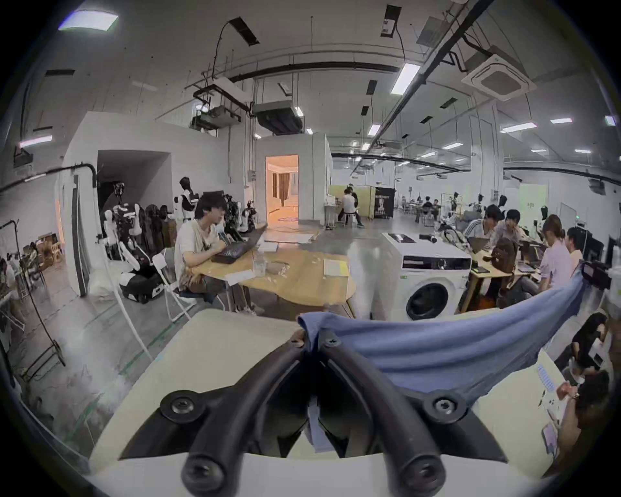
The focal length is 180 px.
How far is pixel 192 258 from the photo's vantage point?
1.00m

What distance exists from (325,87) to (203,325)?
7325 millimetres

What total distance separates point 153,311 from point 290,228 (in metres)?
4.24

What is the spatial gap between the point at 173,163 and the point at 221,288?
391.8 cm

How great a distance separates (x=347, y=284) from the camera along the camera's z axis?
3.101 feet

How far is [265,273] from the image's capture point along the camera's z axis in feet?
3.28

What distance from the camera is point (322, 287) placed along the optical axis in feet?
2.99

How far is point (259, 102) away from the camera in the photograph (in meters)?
4.50

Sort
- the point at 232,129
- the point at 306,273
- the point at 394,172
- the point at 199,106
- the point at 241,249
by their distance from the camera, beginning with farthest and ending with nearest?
the point at 394,172 > the point at 232,129 > the point at 199,106 > the point at 241,249 > the point at 306,273

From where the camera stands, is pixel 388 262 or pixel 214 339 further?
pixel 388 262

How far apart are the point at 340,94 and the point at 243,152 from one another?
4224 millimetres

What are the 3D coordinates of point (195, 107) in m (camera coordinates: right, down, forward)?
(-3.239, -3.988, 3.498)

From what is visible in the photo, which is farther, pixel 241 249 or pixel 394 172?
pixel 394 172

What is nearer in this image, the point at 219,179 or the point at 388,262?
the point at 388,262

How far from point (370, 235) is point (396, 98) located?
5.59 metres

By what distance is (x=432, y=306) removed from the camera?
117.7cm

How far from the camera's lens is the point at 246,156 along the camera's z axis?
16.608 feet

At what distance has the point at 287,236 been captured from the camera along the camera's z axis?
14.895 ft

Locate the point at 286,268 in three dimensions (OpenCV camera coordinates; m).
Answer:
(-0.148, 0.115, 1.091)

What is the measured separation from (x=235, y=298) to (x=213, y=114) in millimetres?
4845

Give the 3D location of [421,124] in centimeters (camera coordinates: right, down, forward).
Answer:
(495.7, -558.8, 604.3)

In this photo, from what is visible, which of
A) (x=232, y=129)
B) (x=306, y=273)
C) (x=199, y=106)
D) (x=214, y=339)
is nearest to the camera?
(x=214, y=339)

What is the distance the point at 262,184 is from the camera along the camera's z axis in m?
5.78
